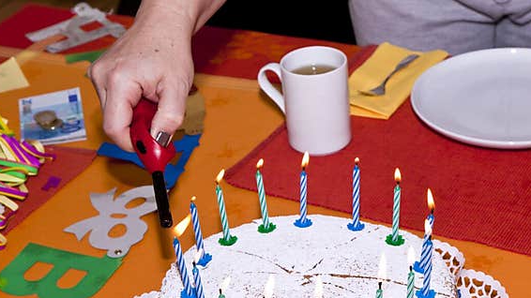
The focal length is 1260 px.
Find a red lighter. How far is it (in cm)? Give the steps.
Location: (152, 155)
Edge pixels: (140, 100), (169, 226)
Apparent size = √((169 − 140)² + (226 − 100)²) = 129 px
Actual size ≈ 13.1 cm
Distance = focal length × actual size / apparent size = 1260 × 13.1 / 129 = 128.0 cm
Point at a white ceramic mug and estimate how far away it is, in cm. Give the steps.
Location: (311, 98)
Edge pixels: (297, 49), (327, 153)
Apparent size = √((327 − 297)² + (153 − 49)²) = 108 px
Actual size ≈ 12.5 cm
Distance = focal length × actual size / apparent size = 1260 × 12.5 / 108 = 145.8 cm
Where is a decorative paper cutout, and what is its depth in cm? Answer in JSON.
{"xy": [54, 275], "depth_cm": 132.7}
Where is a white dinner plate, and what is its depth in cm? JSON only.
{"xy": [512, 96], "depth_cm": 150.7}
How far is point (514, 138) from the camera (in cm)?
144.0
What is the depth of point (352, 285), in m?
1.141
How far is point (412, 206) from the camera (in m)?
1.376
